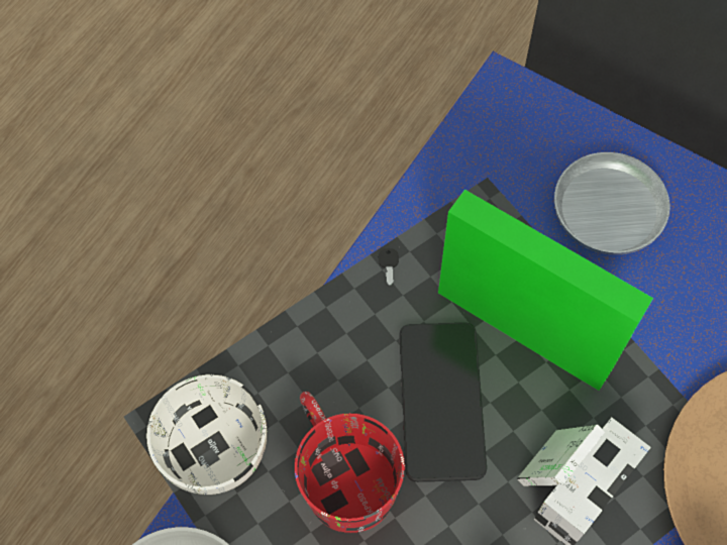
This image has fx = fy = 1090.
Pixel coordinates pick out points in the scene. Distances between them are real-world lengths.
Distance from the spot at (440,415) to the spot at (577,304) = 17.7 centimeters
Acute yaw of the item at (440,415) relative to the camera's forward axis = 0°
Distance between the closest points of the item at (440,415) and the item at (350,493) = 1.0 centimeters
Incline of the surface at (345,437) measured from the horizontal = 86°
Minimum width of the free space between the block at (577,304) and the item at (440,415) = 1.2 centimeters
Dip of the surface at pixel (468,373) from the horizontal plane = 0°
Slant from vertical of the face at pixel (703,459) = 90°
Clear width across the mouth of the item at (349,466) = 8.8 centimeters
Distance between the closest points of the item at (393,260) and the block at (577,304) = 4.5 centimeters
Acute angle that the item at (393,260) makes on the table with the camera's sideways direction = 88°
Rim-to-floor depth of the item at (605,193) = 1.5 centimeters
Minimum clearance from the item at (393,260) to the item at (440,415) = 4.6 centimeters
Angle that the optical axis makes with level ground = 65°
